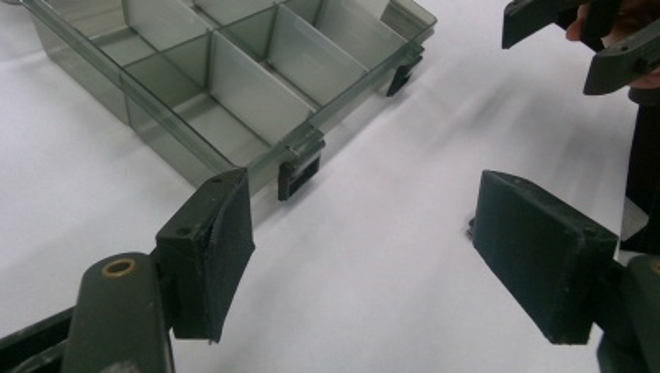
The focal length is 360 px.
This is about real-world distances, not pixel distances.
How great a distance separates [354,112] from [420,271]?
108 mm

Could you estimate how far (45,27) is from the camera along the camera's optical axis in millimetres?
156

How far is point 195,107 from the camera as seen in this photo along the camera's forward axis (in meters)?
0.189

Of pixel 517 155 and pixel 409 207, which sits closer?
pixel 409 207

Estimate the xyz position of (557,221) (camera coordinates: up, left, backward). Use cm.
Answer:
(-0.6, -4.1, -6.4)

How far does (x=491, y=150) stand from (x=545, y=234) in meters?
0.210

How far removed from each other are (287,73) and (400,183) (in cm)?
9.7

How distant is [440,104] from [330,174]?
0.122 metres

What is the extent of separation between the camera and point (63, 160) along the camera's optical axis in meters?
0.153

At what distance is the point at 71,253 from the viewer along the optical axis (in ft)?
0.442

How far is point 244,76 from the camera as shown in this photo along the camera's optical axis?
0.564 feet

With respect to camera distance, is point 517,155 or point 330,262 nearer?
point 330,262

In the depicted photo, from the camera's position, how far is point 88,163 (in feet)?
0.509

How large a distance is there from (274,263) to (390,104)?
144 millimetres

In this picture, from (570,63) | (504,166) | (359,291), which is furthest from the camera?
(570,63)

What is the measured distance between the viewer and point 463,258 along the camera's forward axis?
19.8cm

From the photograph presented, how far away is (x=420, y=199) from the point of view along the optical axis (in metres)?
0.210

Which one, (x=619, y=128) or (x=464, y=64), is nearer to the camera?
(x=464, y=64)

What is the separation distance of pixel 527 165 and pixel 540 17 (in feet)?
0.332

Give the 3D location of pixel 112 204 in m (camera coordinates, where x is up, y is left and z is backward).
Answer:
(-0.008, 0.092, -0.150)

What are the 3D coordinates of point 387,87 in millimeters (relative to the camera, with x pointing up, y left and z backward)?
(70, -41, -254)

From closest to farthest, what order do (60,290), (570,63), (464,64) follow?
1. (60,290)
2. (464,64)
3. (570,63)

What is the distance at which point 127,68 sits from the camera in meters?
0.139
